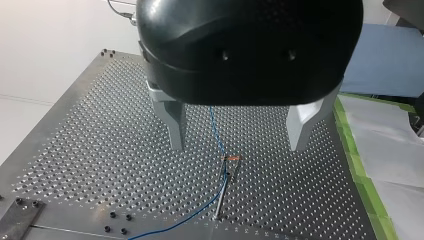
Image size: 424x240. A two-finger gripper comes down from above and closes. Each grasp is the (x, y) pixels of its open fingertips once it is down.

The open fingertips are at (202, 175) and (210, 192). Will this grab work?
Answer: No

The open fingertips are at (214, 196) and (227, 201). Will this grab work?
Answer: Yes

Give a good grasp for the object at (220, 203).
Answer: [[213, 197], [228, 201]]

